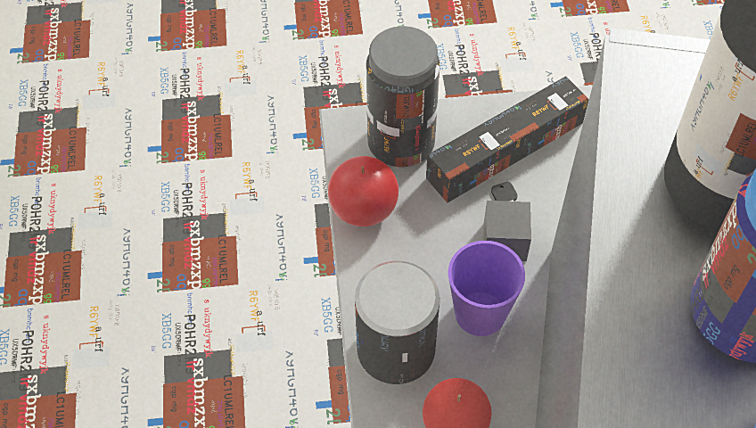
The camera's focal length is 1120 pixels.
- I'd like to know the distance between the block seen at (509, 226) and the can seen at (397, 321). (Unit: centimetres) Reply in plain English.
- The block seen at (509, 226) and the can seen at (397, 321) sit about 18.9 centimetres from each other.
- I'd like to know the distance between pixel (69, 344) and the jar seen at (402, 95). (Unit: centimetres) Reply in plain English.
- Pixel (69, 344) and the jar seen at (402, 95) sit about 115.6 centimetres from each other.
- I'd like to know the distance between pixel (440, 420) and the cup seen at (484, 284). (Unit: centimetres) Reply in plain English.
- Pixel (440, 420) and the cup seen at (484, 284) sit about 16.3 centimetres from each other.
- I'd like to know the distance between pixel (384, 222) and pixel (519, 219). (Unit: centimetres) Reply in plain English.
- Pixel (384, 222) and pixel (519, 219) sit about 14.0 centimetres from each other.
